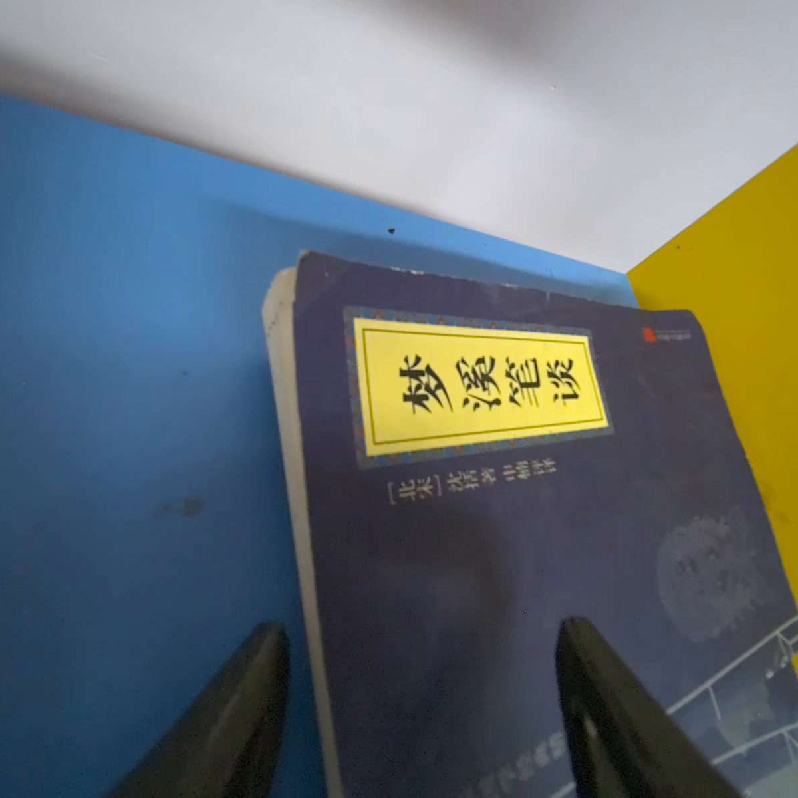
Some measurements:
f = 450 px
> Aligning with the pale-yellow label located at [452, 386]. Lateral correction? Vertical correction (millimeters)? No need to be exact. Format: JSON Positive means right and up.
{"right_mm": 11, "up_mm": 35}
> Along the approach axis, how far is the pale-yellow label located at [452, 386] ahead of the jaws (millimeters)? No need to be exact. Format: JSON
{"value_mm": 46}
